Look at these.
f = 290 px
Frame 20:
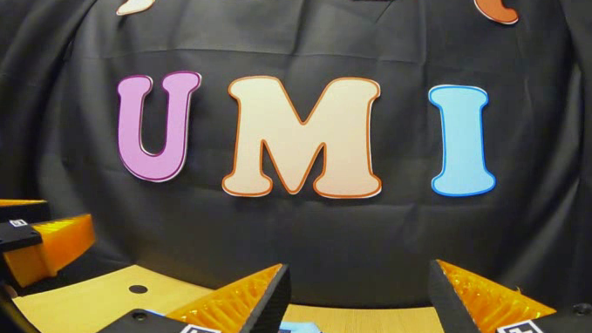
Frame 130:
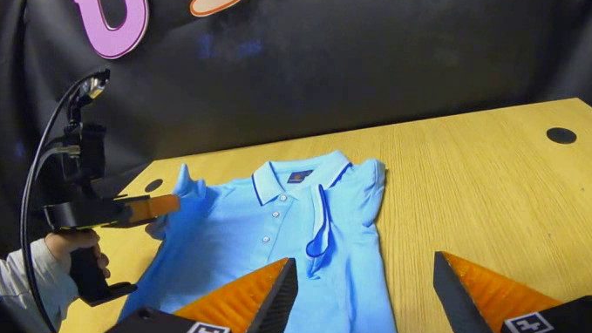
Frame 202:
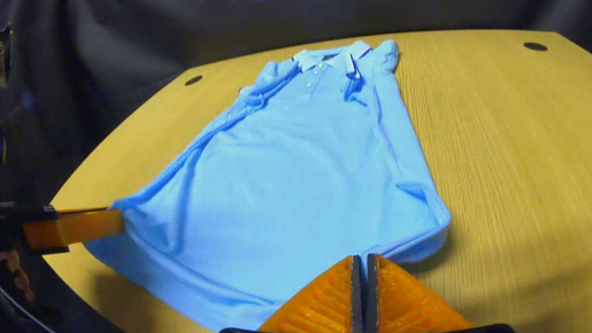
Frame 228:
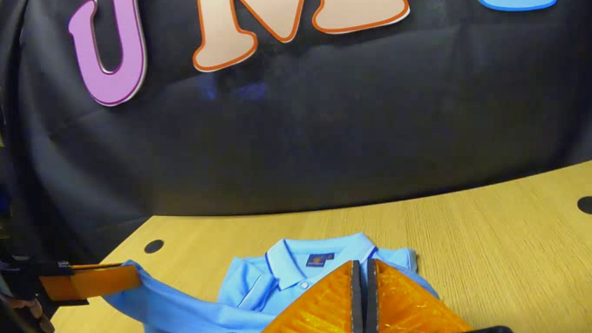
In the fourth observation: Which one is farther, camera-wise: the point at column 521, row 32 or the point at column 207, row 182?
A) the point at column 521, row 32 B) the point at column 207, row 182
B)

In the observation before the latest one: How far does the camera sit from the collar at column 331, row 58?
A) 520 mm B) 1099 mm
A)

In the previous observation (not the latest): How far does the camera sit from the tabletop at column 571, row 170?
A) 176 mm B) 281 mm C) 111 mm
A)

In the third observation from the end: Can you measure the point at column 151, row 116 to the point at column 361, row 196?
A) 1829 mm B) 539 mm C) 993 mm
B)

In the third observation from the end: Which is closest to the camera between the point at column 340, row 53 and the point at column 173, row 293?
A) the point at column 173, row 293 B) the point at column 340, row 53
A)

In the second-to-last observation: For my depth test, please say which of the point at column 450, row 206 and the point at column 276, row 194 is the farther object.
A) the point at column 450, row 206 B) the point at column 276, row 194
B)

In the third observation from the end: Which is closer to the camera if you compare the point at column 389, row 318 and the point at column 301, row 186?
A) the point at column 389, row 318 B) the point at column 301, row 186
A)

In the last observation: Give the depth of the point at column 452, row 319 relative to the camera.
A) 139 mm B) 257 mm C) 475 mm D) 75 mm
D)

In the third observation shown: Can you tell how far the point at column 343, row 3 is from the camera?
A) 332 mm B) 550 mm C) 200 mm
B)

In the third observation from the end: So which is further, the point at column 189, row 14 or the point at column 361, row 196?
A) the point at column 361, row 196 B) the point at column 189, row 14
B)

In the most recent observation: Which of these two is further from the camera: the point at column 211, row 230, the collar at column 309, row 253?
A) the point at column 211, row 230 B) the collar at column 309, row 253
A)

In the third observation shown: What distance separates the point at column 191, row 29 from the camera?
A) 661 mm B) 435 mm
A)

